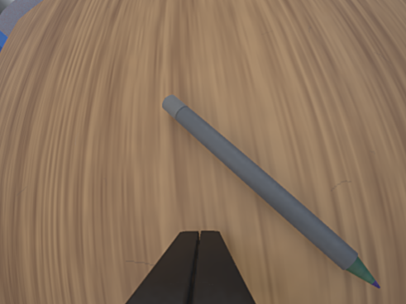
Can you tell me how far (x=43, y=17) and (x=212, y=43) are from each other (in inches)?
11.66

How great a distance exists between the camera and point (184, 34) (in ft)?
0.475

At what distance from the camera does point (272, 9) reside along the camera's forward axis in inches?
5.24

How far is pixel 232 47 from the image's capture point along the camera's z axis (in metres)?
0.130

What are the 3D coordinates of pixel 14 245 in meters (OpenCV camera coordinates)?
(-0.146, 0.069, 0.133)

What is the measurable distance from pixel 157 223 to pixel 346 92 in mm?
112

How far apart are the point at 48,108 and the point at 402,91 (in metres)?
0.242

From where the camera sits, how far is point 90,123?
0.142 meters

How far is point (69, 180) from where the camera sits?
0.132 meters

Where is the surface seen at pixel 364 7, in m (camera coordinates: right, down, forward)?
(0.107, -0.101, 0.116)

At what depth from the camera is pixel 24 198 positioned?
14.2 cm

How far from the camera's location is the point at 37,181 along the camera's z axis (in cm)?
14.2

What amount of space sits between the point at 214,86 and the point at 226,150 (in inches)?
1.64

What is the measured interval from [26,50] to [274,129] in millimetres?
314

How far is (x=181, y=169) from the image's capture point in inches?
4.45

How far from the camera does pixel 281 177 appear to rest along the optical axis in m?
0.098

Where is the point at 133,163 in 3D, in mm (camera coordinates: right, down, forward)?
(-37, 6, 122)

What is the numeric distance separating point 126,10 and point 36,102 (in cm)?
11.3
